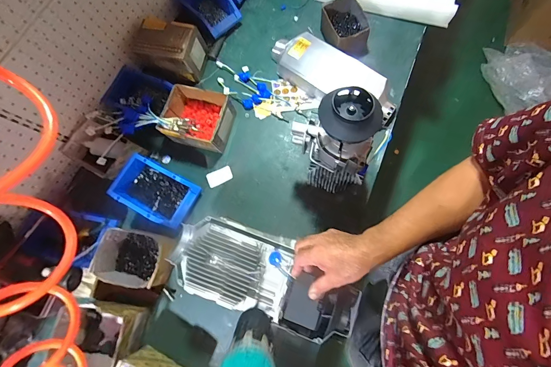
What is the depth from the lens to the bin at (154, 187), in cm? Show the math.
Opposite edges: (120, 171), (189, 213)
Physical size parallel to the image plane: about 20.3 cm
Size in pixels = sqrt((189 - 120)^2 + (213 - 171)^2) = 81 px
Focal length: about 290 px
Depth = focal length * physical size / size in pixels = 290 * 20.3 / 81 = 72.7 cm
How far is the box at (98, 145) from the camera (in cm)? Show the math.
Opposite edges: (73, 129), (123, 166)
Physical size parallel to the image plane: about 15.9 cm
Size in pixels = sqrt((123 - 73)^2 + (166 - 129)^2) = 62 px
Depth = focal length * physical size / size in pixels = 290 * 15.9 / 62 = 74.4 cm
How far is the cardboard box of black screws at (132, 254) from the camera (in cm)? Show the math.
Opposite edges: (95, 251), (171, 267)
Physical size parallel to the image plane: about 18.2 cm
Size in pixels = sqrt((171 - 95)^2 + (267 - 251)^2) = 78 px
Depth = focal length * physical size / size in pixels = 290 * 18.2 / 78 = 67.7 cm
